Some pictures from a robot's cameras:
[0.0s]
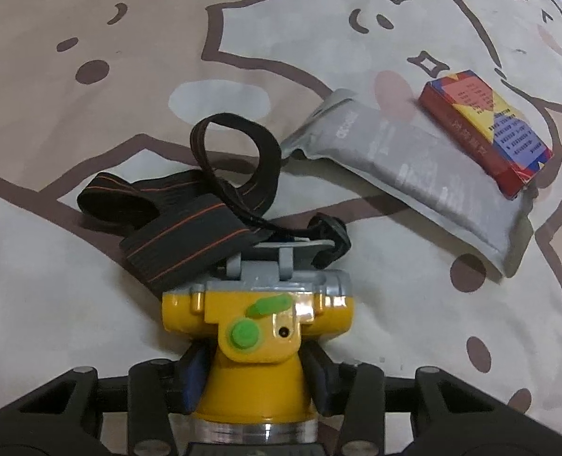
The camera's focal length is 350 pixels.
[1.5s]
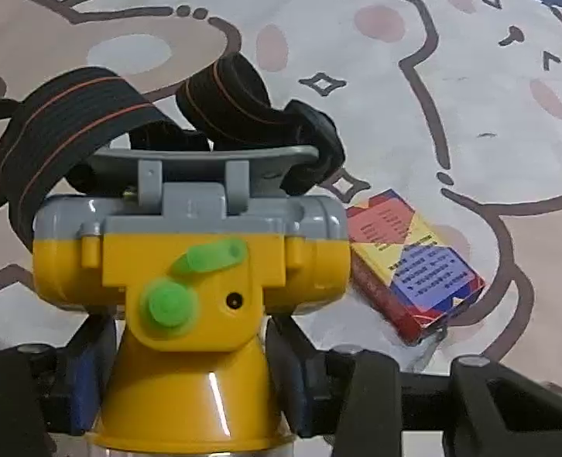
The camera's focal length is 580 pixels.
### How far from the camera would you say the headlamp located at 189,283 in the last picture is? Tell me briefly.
Its depth is about 10.6 centimeters.

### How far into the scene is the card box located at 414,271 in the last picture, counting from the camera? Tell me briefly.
Estimated at 32.6 centimeters.

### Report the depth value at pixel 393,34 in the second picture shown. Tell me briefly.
Maybe 47.9 centimeters.

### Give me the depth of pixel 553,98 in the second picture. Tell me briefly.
Depth: 48.4 centimeters.

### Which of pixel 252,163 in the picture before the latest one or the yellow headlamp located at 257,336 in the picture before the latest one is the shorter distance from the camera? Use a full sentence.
Pretty sure it's the yellow headlamp located at 257,336 in the picture before the latest one.

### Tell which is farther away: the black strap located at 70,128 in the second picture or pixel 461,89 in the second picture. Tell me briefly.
Looks like pixel 461,89 in the second picture.

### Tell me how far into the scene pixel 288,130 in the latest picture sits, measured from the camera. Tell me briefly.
13.4 centimeters from the camera.

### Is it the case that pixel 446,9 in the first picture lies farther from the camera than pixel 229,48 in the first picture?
Yes

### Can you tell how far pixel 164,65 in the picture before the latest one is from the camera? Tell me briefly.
Approximately 21.6 centimeters.

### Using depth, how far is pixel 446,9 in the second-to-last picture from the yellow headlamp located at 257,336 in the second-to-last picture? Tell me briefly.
Estimated: 34.8 centimeters.

